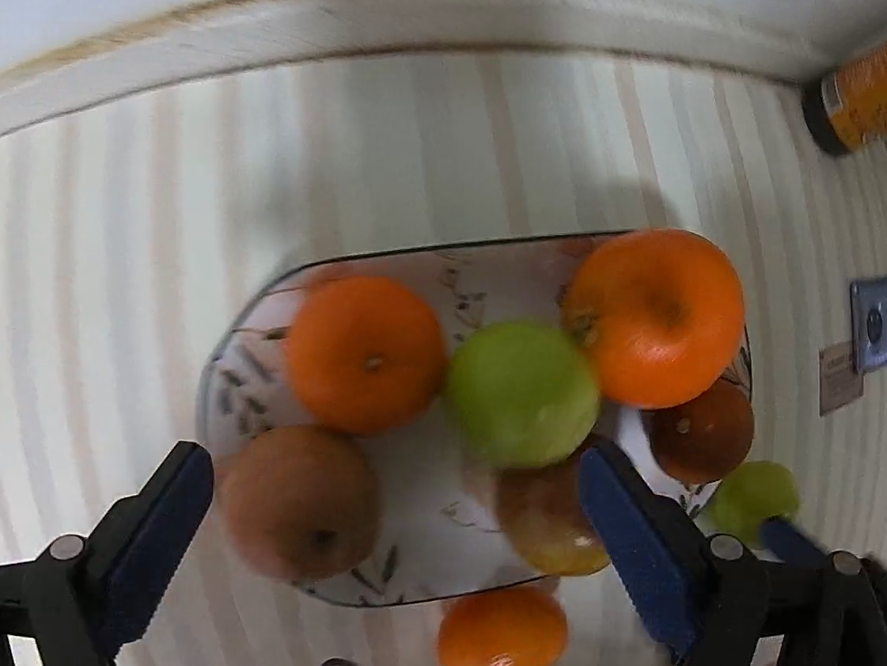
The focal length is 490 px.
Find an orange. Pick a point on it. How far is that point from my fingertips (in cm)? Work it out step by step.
Where the fingertips would meet: pixel (392, 434), depth: about 13.1 cm
Orange: pixel (365, 350), depth: about 17.1 cm
Ahead = object depth - fingertip depth = 17.1 - 13.1 = 4.0 cm
Right of the fingertips: about -1.0 cm
Down from the fingertips: about -2.0 cm
Total distance = sqrt(ahead^2 + right^2 + down^2) = sqrt(4.0^2 + (-1.0)^2 + (-2.0)^2) = 4.6 cm
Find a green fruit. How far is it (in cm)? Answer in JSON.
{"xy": [523, 397], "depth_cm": 15.9}
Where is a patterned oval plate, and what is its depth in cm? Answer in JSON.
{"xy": [439, 546], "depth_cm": 21.5}
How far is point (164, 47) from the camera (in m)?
0.20
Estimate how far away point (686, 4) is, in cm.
20.5
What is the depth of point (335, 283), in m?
0.18
